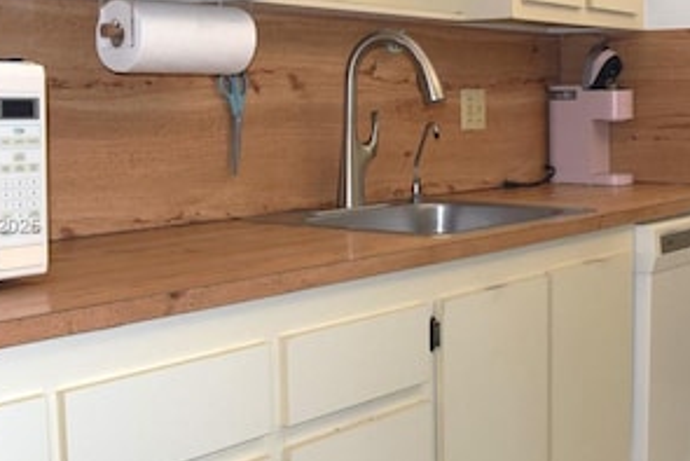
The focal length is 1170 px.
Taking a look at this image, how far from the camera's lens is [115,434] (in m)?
1.60

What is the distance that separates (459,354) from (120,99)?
822 mm

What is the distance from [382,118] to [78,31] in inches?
36.2

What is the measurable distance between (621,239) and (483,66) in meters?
0.83

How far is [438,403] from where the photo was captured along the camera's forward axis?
2.16m

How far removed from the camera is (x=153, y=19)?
217 cm

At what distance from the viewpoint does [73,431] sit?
5.10ft

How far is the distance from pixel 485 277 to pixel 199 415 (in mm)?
749

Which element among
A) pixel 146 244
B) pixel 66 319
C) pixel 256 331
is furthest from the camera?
pixel 146 244

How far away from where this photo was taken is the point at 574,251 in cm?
254

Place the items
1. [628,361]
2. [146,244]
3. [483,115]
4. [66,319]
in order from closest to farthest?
1. [66,319]
2. [146,244]
3. [628,361]
4. [483,115]

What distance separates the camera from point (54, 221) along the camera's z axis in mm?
2206

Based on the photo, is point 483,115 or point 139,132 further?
point 483,115

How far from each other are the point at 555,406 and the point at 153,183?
0.96 m

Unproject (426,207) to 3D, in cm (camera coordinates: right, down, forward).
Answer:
(21, -6, 293)

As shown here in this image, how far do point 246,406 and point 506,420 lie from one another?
2.43ft

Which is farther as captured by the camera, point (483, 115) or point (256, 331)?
point (483, 115)

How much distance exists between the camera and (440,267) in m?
2.15

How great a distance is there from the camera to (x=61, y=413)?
154 centimetres

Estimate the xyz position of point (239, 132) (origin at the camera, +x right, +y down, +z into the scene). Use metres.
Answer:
(-0.22, -0.21, 2.56)

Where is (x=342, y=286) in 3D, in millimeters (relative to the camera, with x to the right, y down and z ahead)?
(-2, 93, 1947)

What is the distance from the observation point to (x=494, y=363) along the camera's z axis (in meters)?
2.29
